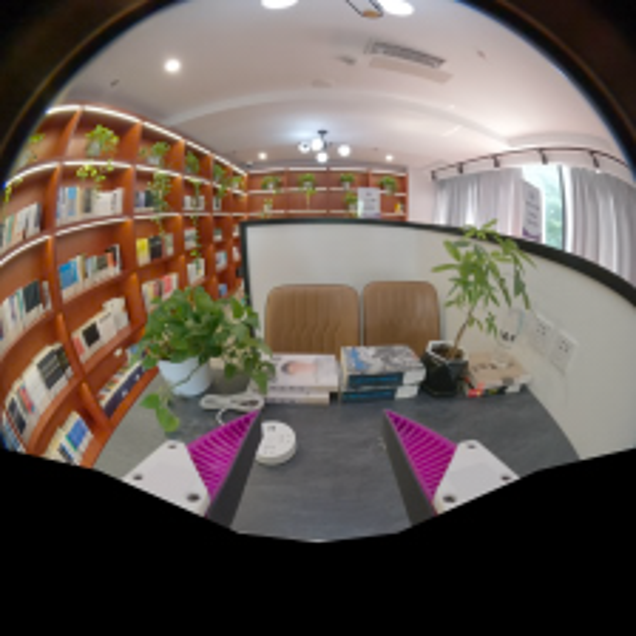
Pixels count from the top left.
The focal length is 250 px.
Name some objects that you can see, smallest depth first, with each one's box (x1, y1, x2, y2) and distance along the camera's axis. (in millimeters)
white round device: [256, 420, 295, 466]; 434 mm
green potted plant: [139, 287, 273, 432]; 471 mm
green potted plant: [423, 219, 534, 395]; 529 mm
book: [338, 383, 420, 403]; 593 mm
book: [341, 344, 426, 389]; 595 mm
book: [466, 352, 531, 389]; 598 mm
book: [267, 355, 341, 395]; 632 mm
brown leather chair: [264, 284, 361, 358]; 1084 mm
brown leather chair: [363, 281, 440, 355]; 1174 mm
green potted plant: [139, 142, 170, 168]; 1449 mm
green potted plant: [185, 150, 199, 173]; 2149 mm
green potted plant: [378, 176, 398, 193]; 4237 mm

